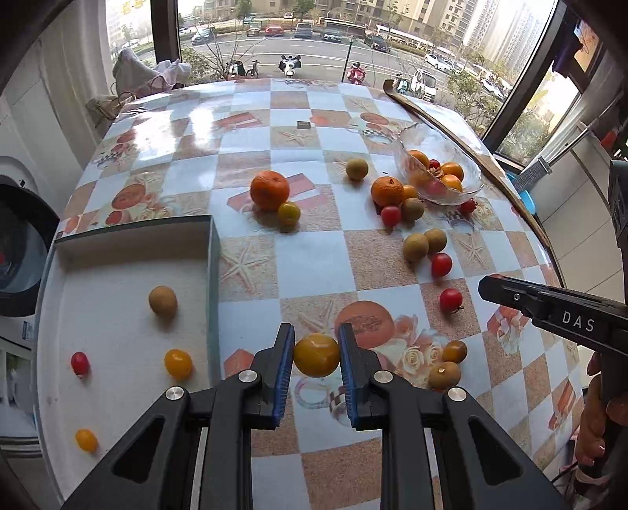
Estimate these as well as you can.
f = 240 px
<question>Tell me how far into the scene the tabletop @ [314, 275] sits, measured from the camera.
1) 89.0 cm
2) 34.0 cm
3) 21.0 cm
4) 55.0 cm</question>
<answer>3</answer>
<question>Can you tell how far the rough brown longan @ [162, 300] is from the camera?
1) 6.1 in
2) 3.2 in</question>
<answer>1</answer>
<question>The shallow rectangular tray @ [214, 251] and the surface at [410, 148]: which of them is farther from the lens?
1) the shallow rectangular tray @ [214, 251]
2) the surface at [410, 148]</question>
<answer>2</answer>
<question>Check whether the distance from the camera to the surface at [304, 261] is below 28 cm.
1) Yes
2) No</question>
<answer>1</answer>
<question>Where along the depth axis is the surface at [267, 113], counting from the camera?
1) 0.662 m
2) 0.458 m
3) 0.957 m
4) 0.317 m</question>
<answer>4</answer>
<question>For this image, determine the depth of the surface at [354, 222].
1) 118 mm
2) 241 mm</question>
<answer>2</answer>
